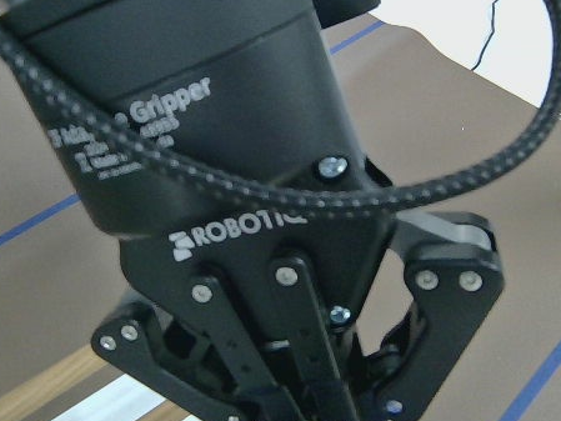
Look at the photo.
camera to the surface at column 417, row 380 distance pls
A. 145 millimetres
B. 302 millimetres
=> A
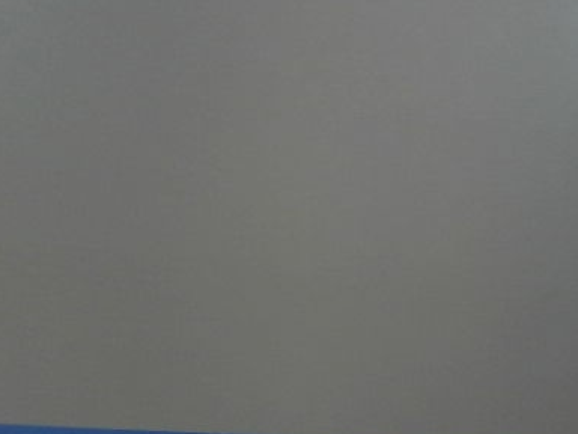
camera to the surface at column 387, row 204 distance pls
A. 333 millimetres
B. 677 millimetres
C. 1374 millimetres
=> A
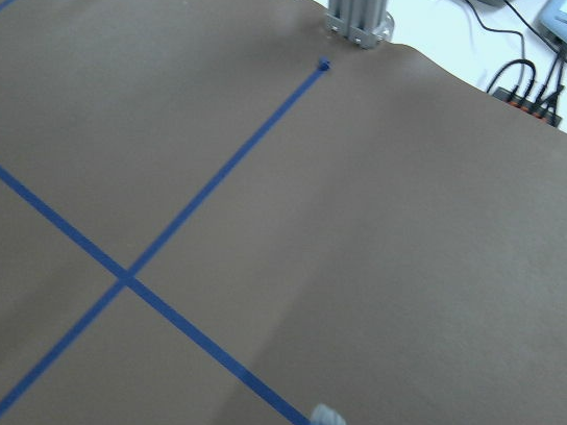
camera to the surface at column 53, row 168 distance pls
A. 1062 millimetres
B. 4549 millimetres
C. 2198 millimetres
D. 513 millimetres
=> D
